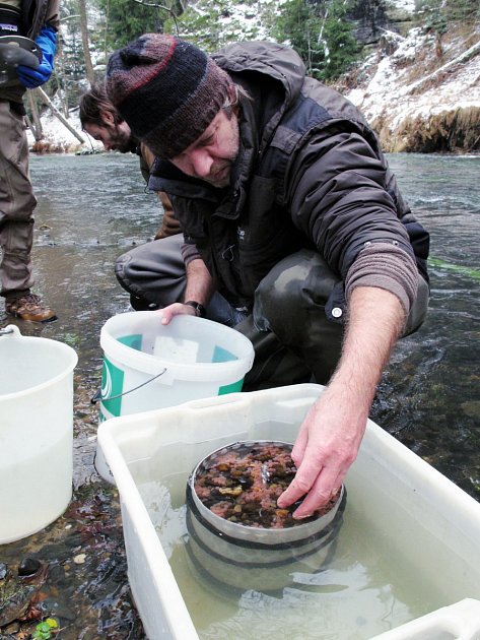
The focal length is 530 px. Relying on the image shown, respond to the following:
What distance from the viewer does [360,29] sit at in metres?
29.8

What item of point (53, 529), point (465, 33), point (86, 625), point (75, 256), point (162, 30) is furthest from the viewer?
point (162, 30)

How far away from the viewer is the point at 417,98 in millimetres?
17375

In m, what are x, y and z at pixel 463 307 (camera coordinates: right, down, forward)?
(1.26, -0.07, 2.98)

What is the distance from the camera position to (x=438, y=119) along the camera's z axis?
46.0ft

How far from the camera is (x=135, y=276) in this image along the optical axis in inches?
105

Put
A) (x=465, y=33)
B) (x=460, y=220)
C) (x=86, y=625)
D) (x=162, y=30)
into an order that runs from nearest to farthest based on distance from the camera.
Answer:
(x=86, y=625) → (x=460, y=220) → (x=465, y=33) → (x=162, y=30)

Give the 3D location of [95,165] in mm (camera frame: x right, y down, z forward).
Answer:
(-3930, -4221, 14453)

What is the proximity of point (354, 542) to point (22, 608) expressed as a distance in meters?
0.74

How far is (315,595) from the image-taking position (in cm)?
105

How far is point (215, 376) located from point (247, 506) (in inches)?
16.8

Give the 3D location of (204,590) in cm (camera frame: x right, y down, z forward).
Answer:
(-7, 53, 104)

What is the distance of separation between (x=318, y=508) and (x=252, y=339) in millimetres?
1172

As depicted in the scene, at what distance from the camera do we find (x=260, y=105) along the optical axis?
1624mm

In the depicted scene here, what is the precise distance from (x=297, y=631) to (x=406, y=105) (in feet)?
60.1

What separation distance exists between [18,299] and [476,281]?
9.17ft

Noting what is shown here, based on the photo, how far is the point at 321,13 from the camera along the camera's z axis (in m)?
31.7

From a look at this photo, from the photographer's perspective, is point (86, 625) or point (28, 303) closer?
point (86, 625)

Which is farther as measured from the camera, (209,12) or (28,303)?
(209,12)

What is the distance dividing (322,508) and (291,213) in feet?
2.82

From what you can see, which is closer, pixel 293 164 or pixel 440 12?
pixel 293 164

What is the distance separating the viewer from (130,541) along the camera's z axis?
3.48 ft

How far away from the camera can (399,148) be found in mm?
14703
